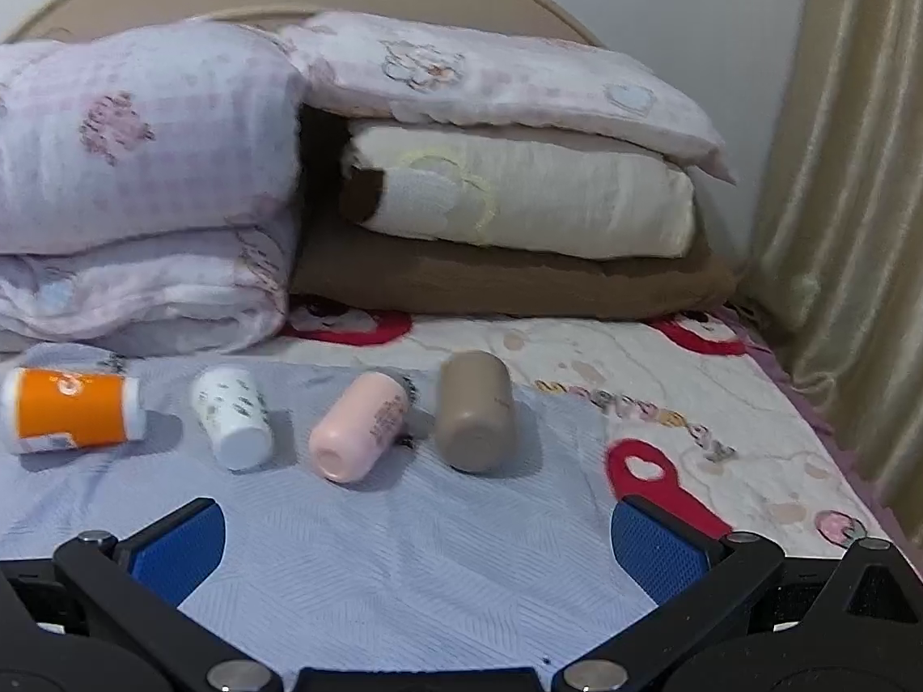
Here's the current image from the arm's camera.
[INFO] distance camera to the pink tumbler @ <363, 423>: 52.2 centimetres.
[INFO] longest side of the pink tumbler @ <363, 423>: 11.4 centimetres.
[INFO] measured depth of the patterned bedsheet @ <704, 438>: 67.5 centimetres.
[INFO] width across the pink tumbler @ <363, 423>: 6.2 centimetres.
